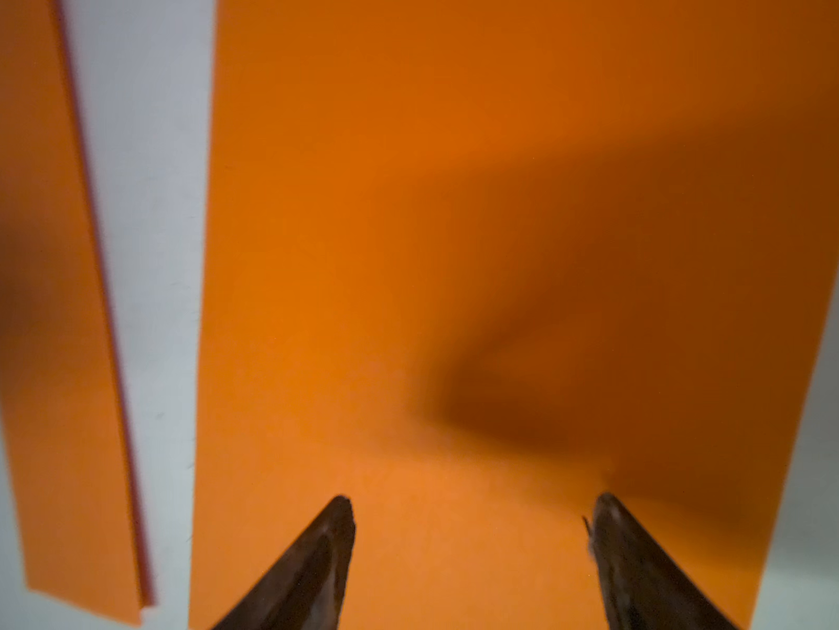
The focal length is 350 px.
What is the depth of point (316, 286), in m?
0.131
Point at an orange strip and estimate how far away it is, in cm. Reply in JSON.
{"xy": [528, 202], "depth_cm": 10.8}
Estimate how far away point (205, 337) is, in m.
0.148
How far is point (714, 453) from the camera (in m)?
0.100
